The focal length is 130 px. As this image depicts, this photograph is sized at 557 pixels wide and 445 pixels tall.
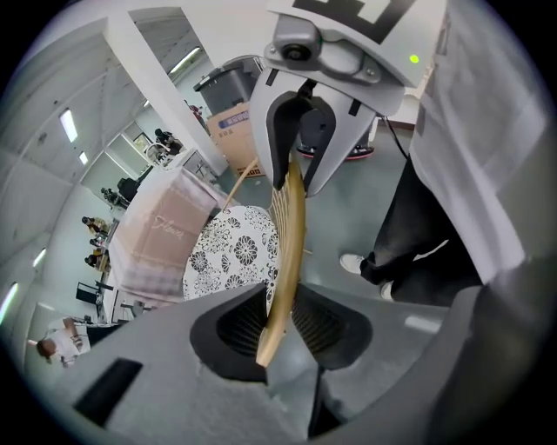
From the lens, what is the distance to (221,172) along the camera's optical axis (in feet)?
5.33

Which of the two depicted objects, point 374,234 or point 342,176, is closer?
point 374,234

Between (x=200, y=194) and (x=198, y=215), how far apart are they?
0.380 feet

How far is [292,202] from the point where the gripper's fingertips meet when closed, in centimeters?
6.9

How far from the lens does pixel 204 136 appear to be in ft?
4.15

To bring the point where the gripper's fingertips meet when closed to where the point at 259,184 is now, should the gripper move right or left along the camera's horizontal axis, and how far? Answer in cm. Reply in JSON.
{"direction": "left", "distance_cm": 20.1}

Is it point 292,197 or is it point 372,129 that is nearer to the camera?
point 292,197

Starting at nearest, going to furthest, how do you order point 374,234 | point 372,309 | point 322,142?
point 322,142
point 372,309
point 374,234

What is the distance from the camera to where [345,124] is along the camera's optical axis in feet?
0.26

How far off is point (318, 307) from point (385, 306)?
845mm

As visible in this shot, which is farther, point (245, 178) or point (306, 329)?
point (245, 178)

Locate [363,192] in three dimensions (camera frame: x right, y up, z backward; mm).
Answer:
(636, 207, -883)

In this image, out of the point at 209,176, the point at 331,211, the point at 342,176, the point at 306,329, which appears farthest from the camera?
the point at 209,176

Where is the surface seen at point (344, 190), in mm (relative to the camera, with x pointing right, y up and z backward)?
(504, 226, -943)

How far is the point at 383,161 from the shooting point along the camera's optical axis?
958 millimetres

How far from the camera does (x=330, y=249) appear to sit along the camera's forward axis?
2.525 feet

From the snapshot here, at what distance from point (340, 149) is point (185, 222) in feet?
2.30

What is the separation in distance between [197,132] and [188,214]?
1.22 meters

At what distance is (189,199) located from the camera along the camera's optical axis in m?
0.57

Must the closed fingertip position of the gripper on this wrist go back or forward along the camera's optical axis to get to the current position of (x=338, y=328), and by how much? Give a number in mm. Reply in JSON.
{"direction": "back", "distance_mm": 62}

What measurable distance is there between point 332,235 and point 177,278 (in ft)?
3.01

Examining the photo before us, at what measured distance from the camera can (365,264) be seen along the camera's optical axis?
1.918ft

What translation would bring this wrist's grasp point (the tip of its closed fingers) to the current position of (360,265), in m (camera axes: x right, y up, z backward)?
(0.430, -0.192, -0.508)

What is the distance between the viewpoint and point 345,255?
698mm

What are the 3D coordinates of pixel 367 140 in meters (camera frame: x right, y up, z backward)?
(0.802, 0.722, -0.949)

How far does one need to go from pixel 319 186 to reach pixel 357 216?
0.85m

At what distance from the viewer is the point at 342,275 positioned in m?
0.67
